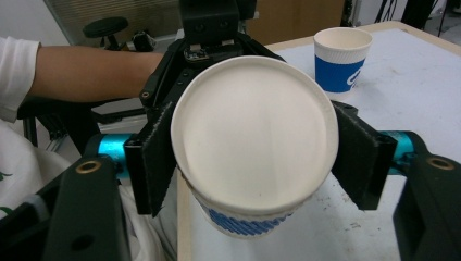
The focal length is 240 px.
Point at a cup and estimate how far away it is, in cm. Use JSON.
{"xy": [338, 77], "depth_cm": 34.9}
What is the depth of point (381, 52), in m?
0.478
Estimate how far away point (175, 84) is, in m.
0.181
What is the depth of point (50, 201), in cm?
6.7
